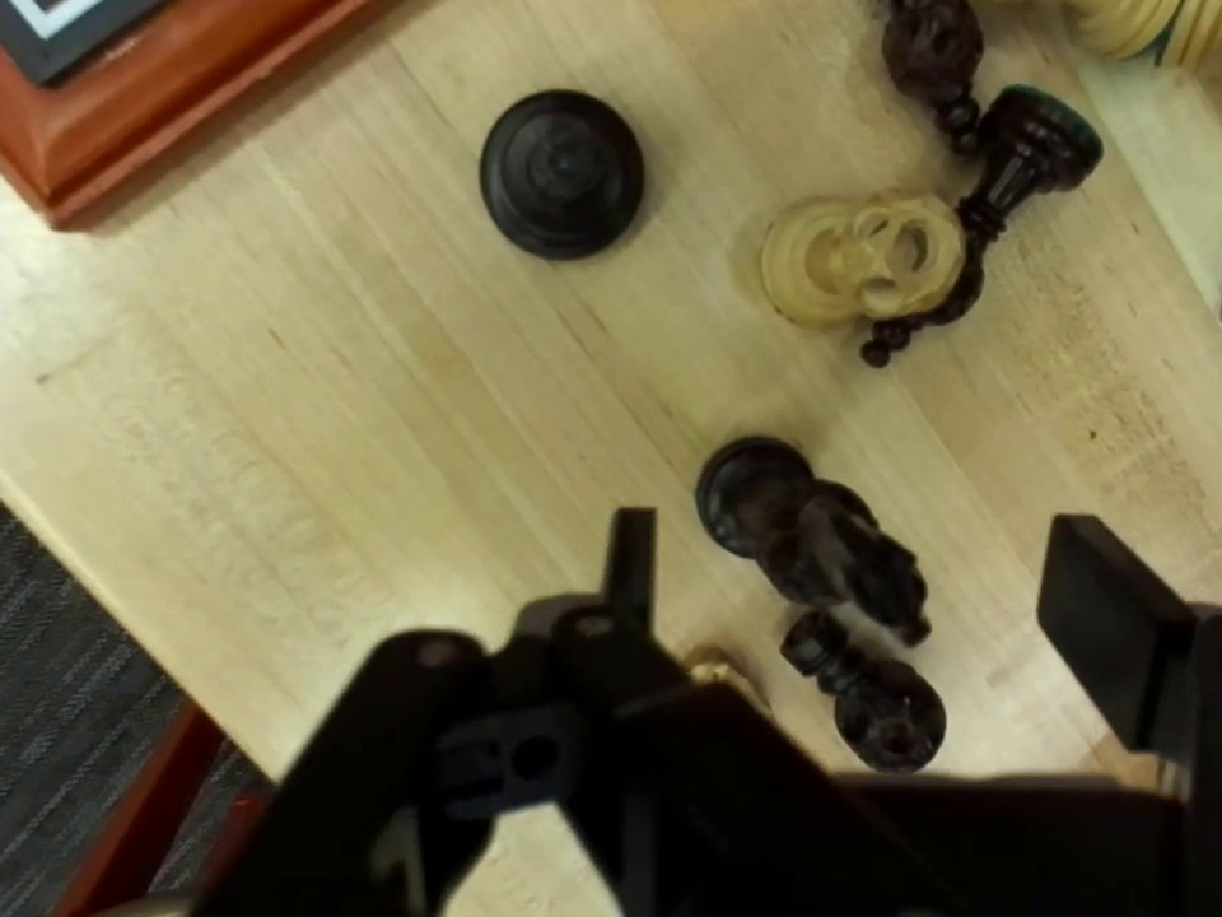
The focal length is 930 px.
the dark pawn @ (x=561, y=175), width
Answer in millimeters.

Somewhere near 36 millimeters.

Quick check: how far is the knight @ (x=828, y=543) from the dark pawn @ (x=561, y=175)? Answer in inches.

That's roughly 4 inches.

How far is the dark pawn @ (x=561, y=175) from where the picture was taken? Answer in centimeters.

Approximately 20 centimeters.

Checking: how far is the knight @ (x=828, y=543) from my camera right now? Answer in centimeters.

Estimated at 15 centimeters.

